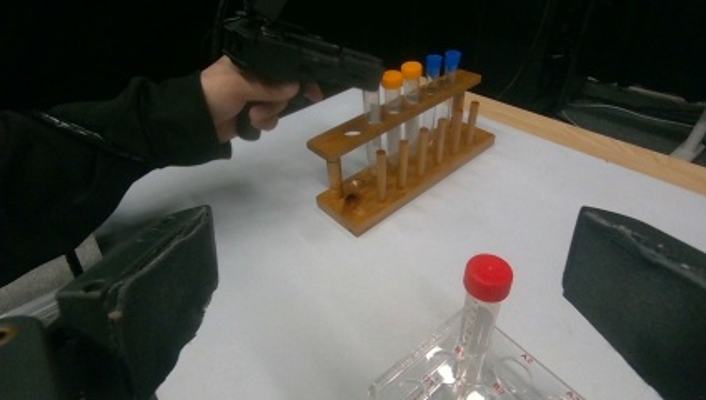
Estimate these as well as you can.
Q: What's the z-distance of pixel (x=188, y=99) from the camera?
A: Somewhere near 31.2 centimetres.
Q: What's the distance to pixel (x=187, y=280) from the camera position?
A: Approximately 7.4 centimetres.
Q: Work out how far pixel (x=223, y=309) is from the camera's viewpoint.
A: Close to 30.8 centimetres.
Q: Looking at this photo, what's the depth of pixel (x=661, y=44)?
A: Maybe 170.8 centimetres.
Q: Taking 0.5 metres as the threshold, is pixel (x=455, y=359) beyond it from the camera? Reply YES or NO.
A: NO.
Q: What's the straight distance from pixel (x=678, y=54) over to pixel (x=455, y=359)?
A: It comes to 223.5 centimetres.
